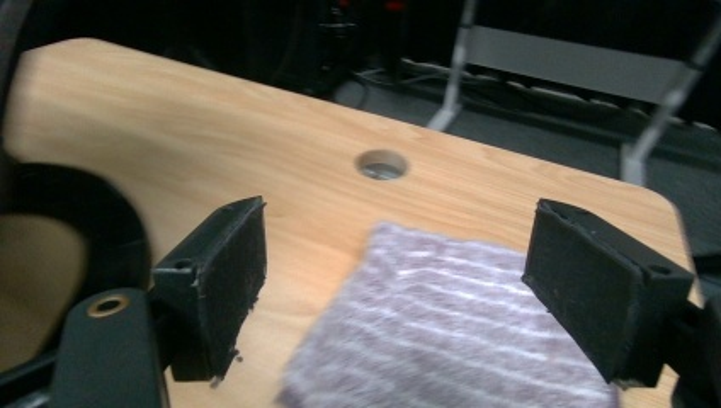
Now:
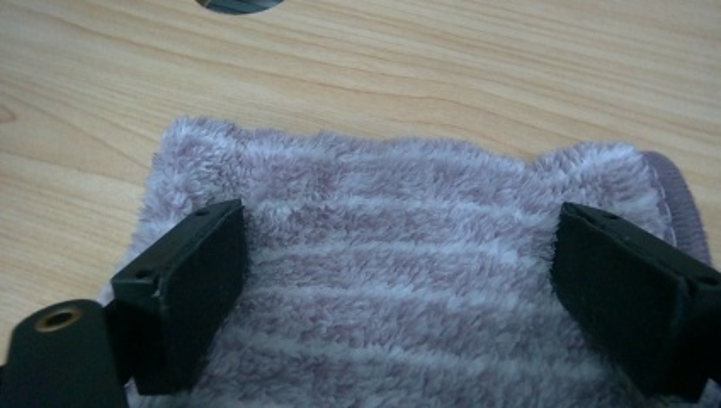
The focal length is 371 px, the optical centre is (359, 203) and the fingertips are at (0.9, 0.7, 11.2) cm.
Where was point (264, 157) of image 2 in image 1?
[414, 236]
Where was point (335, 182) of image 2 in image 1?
[443, 250]
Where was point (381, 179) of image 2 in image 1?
[462, 252]
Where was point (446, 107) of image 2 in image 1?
[485, 235]
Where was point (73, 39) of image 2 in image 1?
[304, 183]
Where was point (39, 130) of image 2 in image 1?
[294, 221]
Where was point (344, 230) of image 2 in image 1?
[448, 268]
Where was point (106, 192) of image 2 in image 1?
[327, 251]
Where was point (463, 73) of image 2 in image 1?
[494, 220]
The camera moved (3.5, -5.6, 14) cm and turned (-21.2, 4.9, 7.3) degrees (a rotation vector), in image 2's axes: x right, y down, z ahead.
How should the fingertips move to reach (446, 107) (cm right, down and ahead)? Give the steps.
Same point in image 1: (485, 235)
Lens distortion: small
With the camera's turn undone = (485, 235) rotated by (21.2, -4.9, -7.3) degrees = (449, 81)
Disparity in y = 81 - 107 = -26 px
Pixels from centre = 81 - 203 = -122 px
Depth = (focal length * move down - pixels from centre * move ahead) / disparity = (371 * (-5.6) - (-122) * 14) / (-26) = (-2077.6 - (-1708)) / (-26) = -369.6 / (-26) = 14.2 cm
Right of the camera = (x - centre x) * depth / focal length = (446 - 359) * 14.2 / 371 = 3.3 cm
Down from the camera = (y - centre y) * depth / focal length = (107 - 203) * 14.2 / 371 = -3.7 cm
From the fingertips = (right, down, depth) - fingertips = (3.3, -3.7, 14.2) - (0.9, 0.7, 11.2) = (2.4, -4.4, 3.0) cm
Between the fingers? no
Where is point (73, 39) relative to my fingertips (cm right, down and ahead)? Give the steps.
Same point in image 1: (304, 183)
Lens distortion: small
With the camera's turn undone = (304, 183) rotated by (21.2, -4.9, -7.3) degrees = (252, 45)
Disparity in x = 252 - 73 = 179 px
Pixels from centre = 252 - 359 = -107 px
Depth = (focal length * move right - pixels from centre * move ahead) / disparity = (371 * 3.5 - (-107) * 14) / 179 = (1298.5 - (-1498)) / 179 = 2796.5 / 179 = 15.6 cm
Right of the camera: about -12.2 cm
Down from the camera: about -7.0 cm
From the fingertips = (right, down, depth) - fingertips = (-12.2, -7.0, 15.6) - (0.9, 0.7, 11.2) = (-13.1, -7.7, 4.4) cm
Between the fingers? no
